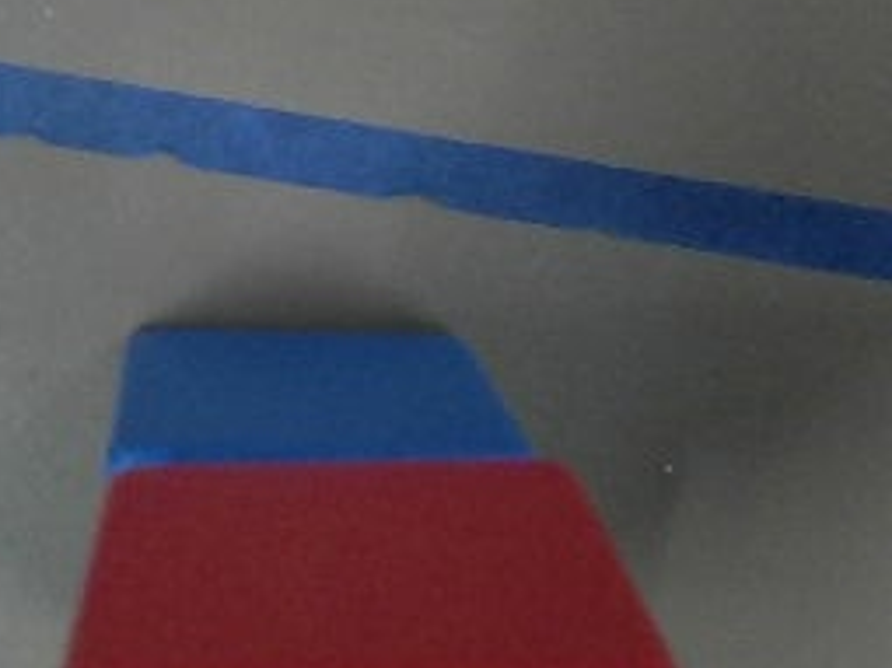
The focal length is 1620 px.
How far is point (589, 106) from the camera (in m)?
0.224
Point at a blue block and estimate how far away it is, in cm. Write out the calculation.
Location: (211, 393)
Edge pixels: (122, 400), (492, 389)
Apparent span = √((492 - 122)² + (400 - 389)²) = 370 px
Physical span ≈ 4.8 cm
Distance from the camera = focal length · physical span / apparent span = 1620 · 4.8 / 370 = 21.0 cm
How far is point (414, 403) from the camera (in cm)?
20.0
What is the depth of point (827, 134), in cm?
22.6
